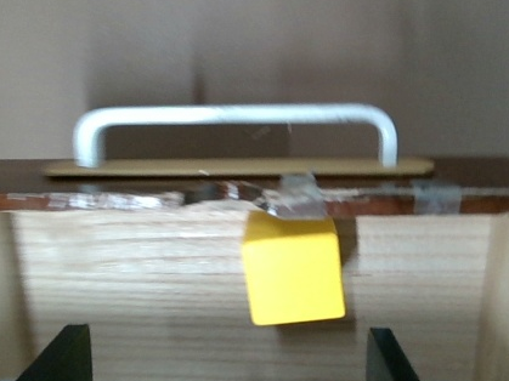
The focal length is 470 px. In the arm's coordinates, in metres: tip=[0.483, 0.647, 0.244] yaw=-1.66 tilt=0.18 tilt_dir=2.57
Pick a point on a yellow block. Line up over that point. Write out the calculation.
Yellow block: at (290, 256)
Going straight down, the gripper lands at: (254, 247)
Offset right in the picture: about 0.018 m
Offset up in the picture: about -0.005 m
Picture right, in the arm's axes = (cos(yaw), sin(yaw)) = (cos(-1.66), sin(-1.66)) = (-0.089, -0.996)
Picture up, in the arm's axes = (-sin(yaw), cos(yaw)) = (0.996, -0.089)
Move = offset right * picture right + offset up * picture up = 0.018 * (-0.089, -0.996) + (-0.005) * (0.996, -0.089) = (-0.007, -0.017) m
New position = tip + move = (0.483, 0.647) + (-0.007, -0.017) = (0.476, 0.630) m
Distance to move = sqrt((-0.007)^2 + (-0.017)^2) = 0.018 m
Lined up to begin with (within 0.02 m)? 0.018 < 0.02, so yes
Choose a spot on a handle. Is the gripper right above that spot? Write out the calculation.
Handle: at (88, 132)
Going straight down, the gripper lands at: (254, 247)
Offset right in the picture: about -0.088 m
Offset up in the picture: about 0.054 m
Picture right, in the arm's axes = (cos(yaw), sin(yaw)) = (cos(-1.66), sin(-1.66)) = (-0.089, -0.996)
Picture up, in the arm's axes = (-sin(yaw), cos(yaw)) = (0.996, -0.089)
Move = offset right * picture right + offset up * picture up = -0.088 * (-0.089, -0.996) + 0.054 * (0.996, -0.089) = (0.062, 0.083) m
New position = tip + move = (0.483, 0.647) + (0.062, 0.083) = (0.545, 0.730) m
Distance to move = sqrt(0.062^2 + 0.083^2) = 0.104 m
Lined up (within 0.02 m)? 0.104 >= 0.02, so no
